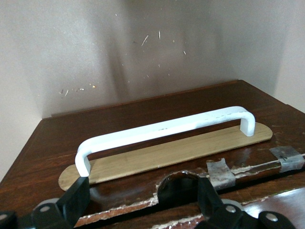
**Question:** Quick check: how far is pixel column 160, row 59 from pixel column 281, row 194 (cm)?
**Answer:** 22.9 cm

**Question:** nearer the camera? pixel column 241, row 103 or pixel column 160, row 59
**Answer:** pixel column 241, row 103

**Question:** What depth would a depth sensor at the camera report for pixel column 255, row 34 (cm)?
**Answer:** 29.9 cm

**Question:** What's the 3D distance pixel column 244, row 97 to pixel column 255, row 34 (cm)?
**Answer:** 11.9 cm

